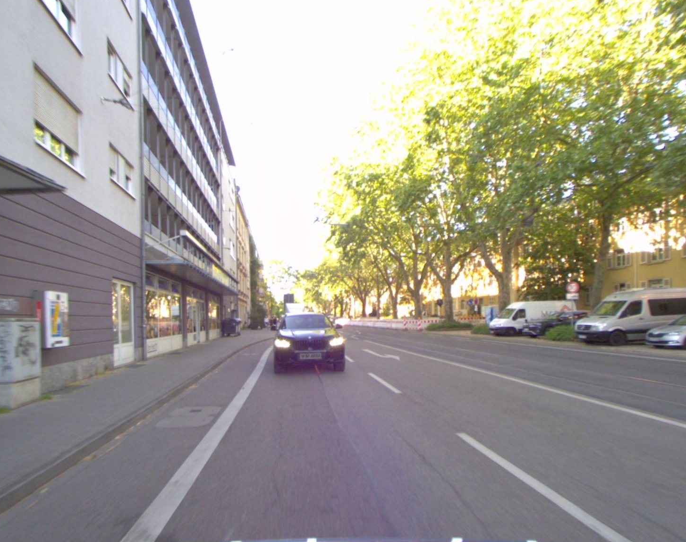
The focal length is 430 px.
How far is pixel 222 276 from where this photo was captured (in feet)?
75.6

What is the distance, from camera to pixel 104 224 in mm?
10666

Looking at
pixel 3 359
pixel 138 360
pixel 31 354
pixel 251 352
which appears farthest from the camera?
pixel 251 352

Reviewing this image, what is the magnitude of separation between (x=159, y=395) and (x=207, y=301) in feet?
58.7

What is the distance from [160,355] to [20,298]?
8915 mm

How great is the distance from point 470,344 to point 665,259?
2190cm

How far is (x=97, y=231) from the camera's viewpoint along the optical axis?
1025 centimetres

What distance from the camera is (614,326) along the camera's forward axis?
799 inches

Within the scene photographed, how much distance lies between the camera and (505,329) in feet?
96.4

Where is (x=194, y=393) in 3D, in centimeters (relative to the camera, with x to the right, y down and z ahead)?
(-342, 280, 931)

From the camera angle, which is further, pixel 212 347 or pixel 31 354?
pixel 212 347

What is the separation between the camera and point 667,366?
12331 millimetres

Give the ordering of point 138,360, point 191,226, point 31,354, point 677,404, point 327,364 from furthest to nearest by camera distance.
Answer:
point 191,226
point 138,360
point 327,364
point 677,404
point 31,354

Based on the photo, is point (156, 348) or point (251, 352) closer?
point (156, 348)

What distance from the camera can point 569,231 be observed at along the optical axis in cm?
3422

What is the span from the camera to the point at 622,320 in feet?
66.7

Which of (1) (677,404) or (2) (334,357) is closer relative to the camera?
(1) (677,404)

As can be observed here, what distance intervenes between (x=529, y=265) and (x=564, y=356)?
31384 mm

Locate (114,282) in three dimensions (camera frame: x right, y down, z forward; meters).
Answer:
(-6.19, 0.32, 11.16)

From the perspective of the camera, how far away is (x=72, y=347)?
28.1 feet

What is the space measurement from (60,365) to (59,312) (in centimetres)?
123

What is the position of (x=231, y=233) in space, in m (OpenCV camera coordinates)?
(-10.31, -3.24, 38.71)

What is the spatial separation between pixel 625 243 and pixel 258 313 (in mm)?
37281
